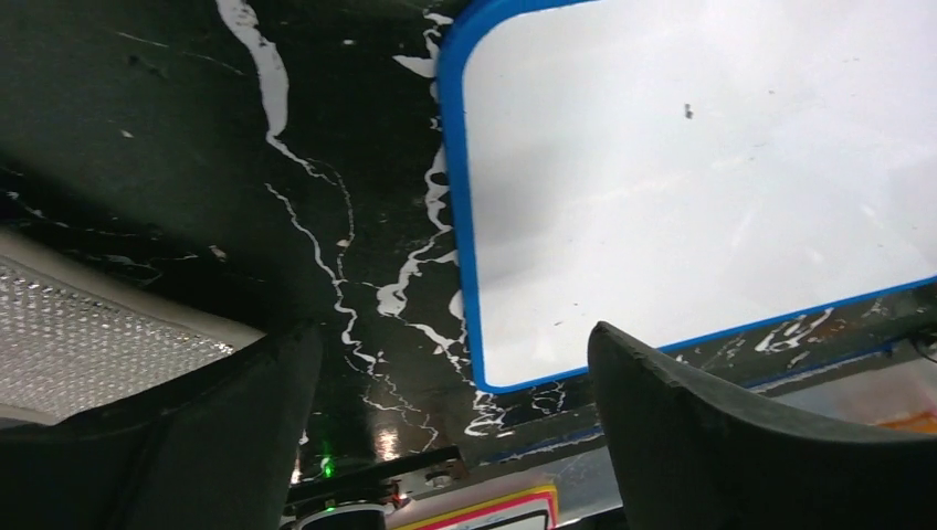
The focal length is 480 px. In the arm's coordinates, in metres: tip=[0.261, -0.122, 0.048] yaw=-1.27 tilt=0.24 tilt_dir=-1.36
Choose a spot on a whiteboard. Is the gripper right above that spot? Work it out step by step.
Whiteboard: pixel (691, 138)
Where the gripper would land: (433, 254)
Gap right in the image ≈ 0.084 m
Gap up in the image ≈ 0.037 m
Image right, in the arm's axes = (cos(yaw), sin(yaw)) = (cos(-1.27), sin(-1.27)) = (0.296, -0.955)
Image up, in the arm's axes = (-sin(yaw), cos(yaw)) = (0.955, 0.296)
Move = gap right * image right + gap up * image up = 0.084 * (0.296, -0.955) + 0.037 * (0.955, 0.296) = (0.060, -0.069) m
Target = tip + move = (0.261, -0.122) + (0.060, -0.069) = (0.321, -0.191) m
Length of the move = sqrt(0.060^2 + (-0.069)^2) = 0.091 m
Lined up (within 0.02 m)? 0.091 >= 0.02, so no
